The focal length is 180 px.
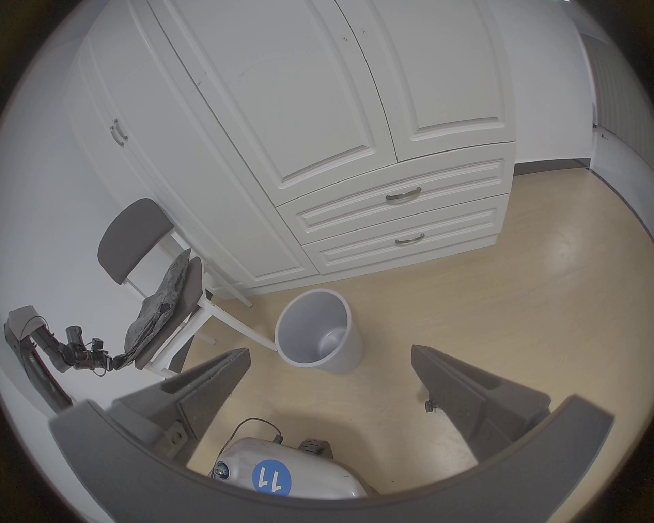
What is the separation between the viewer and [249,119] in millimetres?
356

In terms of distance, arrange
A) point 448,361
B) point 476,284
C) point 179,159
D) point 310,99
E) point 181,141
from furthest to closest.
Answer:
point 476,284
point 179,159
point 181,141
point 310,99
point 448,361

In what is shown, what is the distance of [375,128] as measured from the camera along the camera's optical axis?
0.364 meters

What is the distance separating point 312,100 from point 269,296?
2.981 ft

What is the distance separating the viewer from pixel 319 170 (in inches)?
18.08

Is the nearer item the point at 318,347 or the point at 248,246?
the point at 318,347

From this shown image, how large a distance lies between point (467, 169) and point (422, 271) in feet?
1.387

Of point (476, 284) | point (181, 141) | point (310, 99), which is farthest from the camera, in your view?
point (476, 284)

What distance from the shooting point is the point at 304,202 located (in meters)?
0.539

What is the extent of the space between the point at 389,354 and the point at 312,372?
0.287 metres

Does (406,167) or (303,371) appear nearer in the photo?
(406,167)

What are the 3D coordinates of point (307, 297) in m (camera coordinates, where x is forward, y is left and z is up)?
(0.537, 0.058, -0.108)

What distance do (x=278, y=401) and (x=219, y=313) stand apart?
15.87 inches

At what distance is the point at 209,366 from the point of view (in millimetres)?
61

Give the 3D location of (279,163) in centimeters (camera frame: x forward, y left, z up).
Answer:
(45.0, 13.2, 27.7)

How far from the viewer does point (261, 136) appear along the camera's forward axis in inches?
15.38

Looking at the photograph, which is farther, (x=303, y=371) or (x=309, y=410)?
(x=303, y=371)

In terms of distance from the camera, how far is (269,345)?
670 mm

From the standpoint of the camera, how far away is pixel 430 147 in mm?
373

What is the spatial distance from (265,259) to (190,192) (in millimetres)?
409

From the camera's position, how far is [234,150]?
1.366 ft

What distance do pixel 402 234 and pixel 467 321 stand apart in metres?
0.380

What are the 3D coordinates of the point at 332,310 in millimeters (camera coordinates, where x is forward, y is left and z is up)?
(569, -22, -161)
